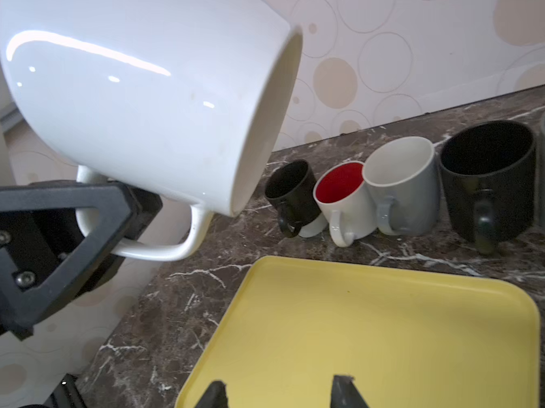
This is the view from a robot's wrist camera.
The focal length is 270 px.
After a horizontal mirror of the image, is the black mug at (487, 157) found to the left or right of the white mug at (152, 86)?
1) left 2) right
Answer:
1) left
If the white mug at (152, 86) were perfectly sharp in this shot, would any blur on the black mug at (487, 157) come from it being behind the focus or in front of the focus?
1) in front of the focus 2) behind the focus
Answer:
2) behind the focus
If the robot clears objects from left to right in the image, which does it pick first, the white mug at (152, 86) or the black mug at (487, 157)?
1) the black mug 2) the white mug
Answer:
2) the white mug
